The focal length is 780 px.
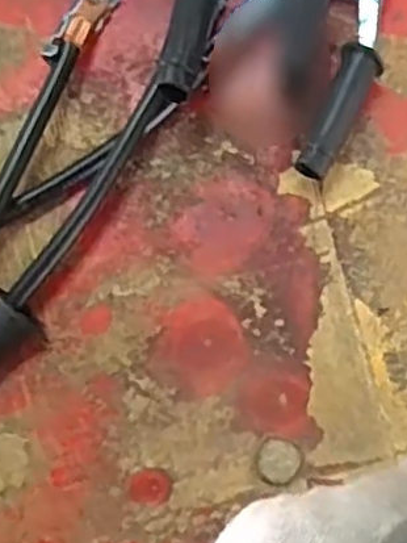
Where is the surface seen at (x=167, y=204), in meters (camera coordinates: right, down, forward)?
(-0.016, -0.031, 0.355)

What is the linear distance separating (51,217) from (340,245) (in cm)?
13.0

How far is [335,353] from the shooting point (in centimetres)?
33.5

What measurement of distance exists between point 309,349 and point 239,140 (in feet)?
0.330

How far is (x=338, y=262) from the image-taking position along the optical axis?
34.3 centimetres

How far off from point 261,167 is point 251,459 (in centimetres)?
12.7

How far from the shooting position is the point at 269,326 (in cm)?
34.0

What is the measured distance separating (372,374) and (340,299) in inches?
1.34

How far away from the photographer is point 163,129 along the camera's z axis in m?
0.361

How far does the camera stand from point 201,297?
34.6cm

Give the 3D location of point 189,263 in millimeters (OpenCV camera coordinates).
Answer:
(-6, -4, 349)

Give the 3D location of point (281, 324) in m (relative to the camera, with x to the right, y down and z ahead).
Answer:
(0.034, 0.022, 0.340)

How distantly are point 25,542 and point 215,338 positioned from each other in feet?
0.357

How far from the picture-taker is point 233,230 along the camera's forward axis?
1.150 ft

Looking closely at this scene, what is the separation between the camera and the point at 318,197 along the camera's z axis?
35.0 centimetres

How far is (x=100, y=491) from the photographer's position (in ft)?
1.086

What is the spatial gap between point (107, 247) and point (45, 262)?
2.9 centimetres

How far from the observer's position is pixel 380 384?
0.332 metres
